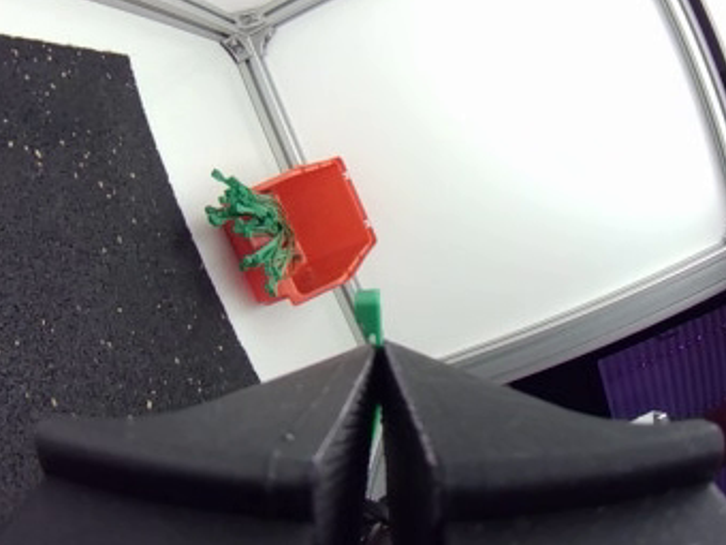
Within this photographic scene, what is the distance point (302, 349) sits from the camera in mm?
667

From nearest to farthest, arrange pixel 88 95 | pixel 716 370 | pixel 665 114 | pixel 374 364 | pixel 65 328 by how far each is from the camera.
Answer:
pixel 374 364 < pixel 65 328 < pixel 88 95 < pixel 665 114 < pixel 716 370

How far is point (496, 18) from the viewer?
710mm

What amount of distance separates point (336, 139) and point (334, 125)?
2.7cm

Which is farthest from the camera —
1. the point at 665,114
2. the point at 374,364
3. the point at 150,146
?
the point at 665,114

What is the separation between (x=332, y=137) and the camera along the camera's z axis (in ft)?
2.705

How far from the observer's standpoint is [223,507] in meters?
0.040

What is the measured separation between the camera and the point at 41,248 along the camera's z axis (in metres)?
0.296

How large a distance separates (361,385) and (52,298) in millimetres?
305

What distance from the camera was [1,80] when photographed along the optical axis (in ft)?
0.916

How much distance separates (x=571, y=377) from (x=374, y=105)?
2.175 metres

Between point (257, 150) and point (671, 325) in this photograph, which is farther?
point (671, 325)

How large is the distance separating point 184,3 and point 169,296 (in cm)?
43.0

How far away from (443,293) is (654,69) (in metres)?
0.557

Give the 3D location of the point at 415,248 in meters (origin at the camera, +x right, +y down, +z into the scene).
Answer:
(0.092, -0.041, 0.847)

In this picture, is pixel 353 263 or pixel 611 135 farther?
pixel 611 135

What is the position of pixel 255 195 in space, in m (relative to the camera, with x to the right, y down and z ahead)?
(-0.110, -0.077, 0.477)

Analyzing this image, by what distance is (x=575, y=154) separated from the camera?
2.452ft

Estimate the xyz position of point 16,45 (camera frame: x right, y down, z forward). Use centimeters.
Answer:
(-29.6, -18.0, 29.7)

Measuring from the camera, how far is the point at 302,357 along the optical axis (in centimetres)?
65.7

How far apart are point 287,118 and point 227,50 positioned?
16.6cm

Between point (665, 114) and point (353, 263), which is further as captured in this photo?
point (665, 114)

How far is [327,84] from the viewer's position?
0.799 m
